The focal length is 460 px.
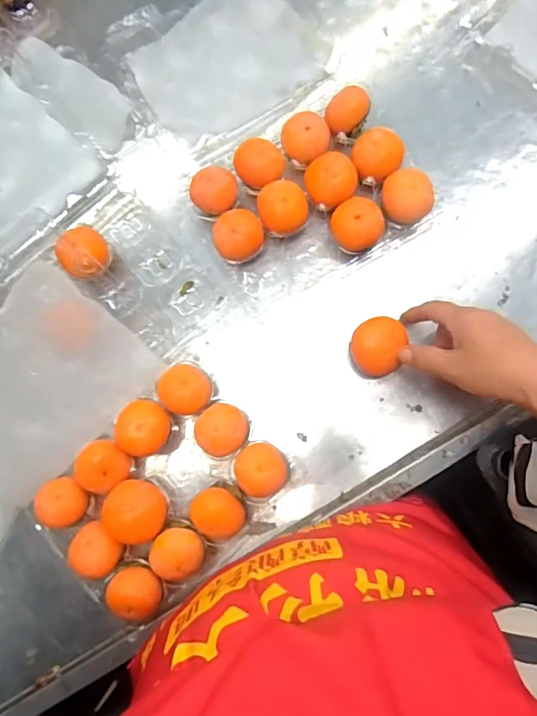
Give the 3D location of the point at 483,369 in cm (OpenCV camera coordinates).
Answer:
(16.4, 0.9, 35.0)

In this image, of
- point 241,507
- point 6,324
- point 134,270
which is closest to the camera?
point 6,324

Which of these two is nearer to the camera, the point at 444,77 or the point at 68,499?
the point at 68,499

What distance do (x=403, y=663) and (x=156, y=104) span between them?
536 mm

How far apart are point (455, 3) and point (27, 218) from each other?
0.510m

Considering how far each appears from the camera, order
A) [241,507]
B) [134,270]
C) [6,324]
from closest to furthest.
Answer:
[6,324] → [241,507] → [134,270]

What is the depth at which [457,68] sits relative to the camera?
19.15 inches

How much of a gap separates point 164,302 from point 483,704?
408 mm

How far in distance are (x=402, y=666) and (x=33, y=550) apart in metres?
0.416

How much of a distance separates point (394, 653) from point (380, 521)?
7.68 inches

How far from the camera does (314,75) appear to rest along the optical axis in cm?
50.0

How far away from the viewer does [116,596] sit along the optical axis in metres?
0.414

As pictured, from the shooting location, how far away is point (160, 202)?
49.9 centimetres

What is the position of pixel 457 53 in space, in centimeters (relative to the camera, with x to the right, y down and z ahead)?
(20.1, -32.4, 48.9)

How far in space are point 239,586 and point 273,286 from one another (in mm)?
281

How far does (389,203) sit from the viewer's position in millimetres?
442

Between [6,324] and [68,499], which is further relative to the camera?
[68,499]

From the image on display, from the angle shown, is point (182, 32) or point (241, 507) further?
point (182, 32)

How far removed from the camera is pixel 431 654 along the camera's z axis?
192mm

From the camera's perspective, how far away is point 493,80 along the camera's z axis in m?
0.482

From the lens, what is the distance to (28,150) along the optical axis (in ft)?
1.558

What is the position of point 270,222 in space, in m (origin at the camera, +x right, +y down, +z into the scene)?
(0.002, -0.133, 0.450)

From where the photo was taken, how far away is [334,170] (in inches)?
17.42
